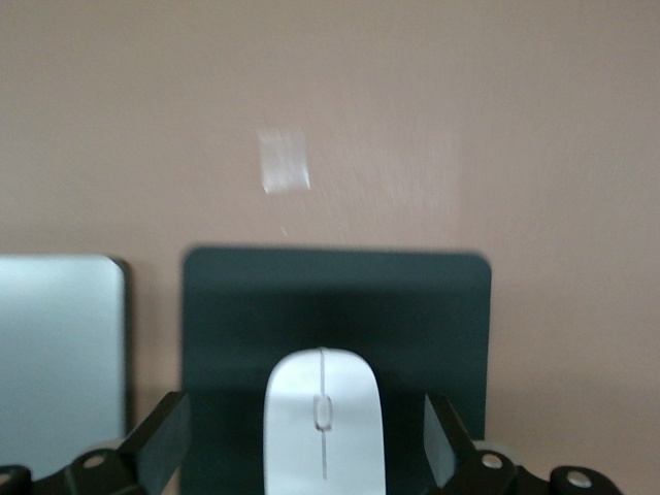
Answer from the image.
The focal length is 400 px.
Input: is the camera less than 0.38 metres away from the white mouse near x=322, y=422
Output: Yep.
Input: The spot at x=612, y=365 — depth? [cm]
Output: 20.2 centimetres.
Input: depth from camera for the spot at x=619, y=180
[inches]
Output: 7.9 inches.
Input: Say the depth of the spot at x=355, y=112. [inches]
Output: 8.0 inches.
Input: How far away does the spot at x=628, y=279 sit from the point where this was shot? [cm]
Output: 20.1 centimetres.
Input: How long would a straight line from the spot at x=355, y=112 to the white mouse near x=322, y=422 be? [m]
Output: 0.153 metres.
